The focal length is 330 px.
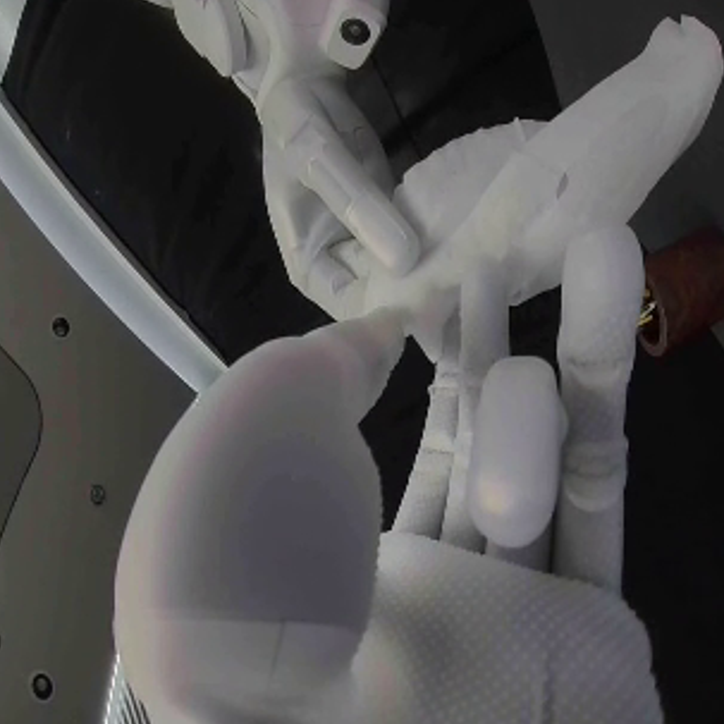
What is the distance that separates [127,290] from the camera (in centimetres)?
123.1

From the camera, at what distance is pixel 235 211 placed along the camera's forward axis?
3.832 ft

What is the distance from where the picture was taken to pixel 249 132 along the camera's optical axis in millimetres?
996

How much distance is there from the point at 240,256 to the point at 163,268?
0.40 metres

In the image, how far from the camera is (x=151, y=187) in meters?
1.09

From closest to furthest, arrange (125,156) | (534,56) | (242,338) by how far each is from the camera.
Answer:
(534,56) → (125,156) → (242,338)

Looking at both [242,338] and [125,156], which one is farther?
[242,338]

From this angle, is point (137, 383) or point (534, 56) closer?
point (534, 56)

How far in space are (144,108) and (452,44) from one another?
3.509 ft

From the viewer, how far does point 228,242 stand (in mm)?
1244

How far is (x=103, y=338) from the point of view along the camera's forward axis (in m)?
1.10

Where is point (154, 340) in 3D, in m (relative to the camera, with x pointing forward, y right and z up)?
(1.303, -0.942, 0.088)

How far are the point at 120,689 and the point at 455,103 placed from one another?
2.04 m

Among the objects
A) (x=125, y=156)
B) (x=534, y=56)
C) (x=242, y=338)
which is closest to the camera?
(x=534, y=56)

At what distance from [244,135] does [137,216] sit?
0.59 metres

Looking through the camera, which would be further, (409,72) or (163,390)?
(163,390)

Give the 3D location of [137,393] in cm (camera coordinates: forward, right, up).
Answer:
(119.1, -95.5, -9.4)

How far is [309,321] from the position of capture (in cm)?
146.2

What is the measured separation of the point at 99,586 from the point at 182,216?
3.941 ft

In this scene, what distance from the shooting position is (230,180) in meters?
1.09

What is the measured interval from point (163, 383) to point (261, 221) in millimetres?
726

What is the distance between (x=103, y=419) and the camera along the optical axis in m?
1.04

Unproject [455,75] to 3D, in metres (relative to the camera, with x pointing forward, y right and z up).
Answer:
(0.824, 0.275, 0.701)
